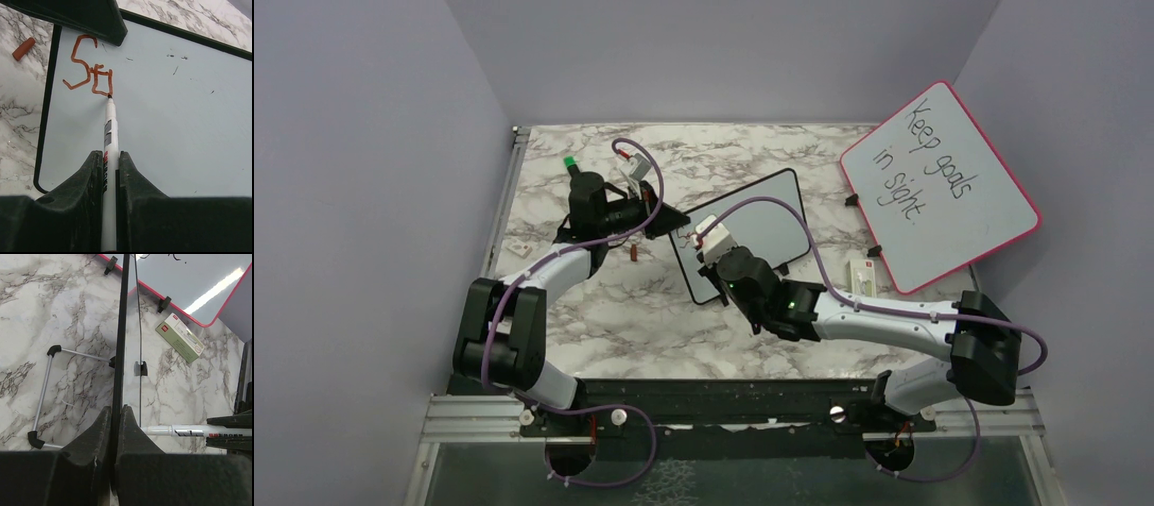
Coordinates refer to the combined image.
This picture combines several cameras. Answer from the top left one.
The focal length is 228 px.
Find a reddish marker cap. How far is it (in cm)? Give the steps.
Location: (23, 49)
Edge pixels: (14, 58), (34, 38)
Span in the image = sqrt((34 - 14)^2 + (58 - 38)^2) = 28 px
True span: about 4.3 cm
Distance from the camera = focal length * true span / span in the image = 228 * 4.3 / 28 = 35.0 cm
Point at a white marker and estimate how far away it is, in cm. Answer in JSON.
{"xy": [109, 129], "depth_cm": 16.0}
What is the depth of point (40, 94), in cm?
32.3
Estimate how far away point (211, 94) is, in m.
0.200
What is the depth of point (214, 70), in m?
0.188
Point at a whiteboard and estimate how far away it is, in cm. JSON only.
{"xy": [211, 115], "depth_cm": 21.3}
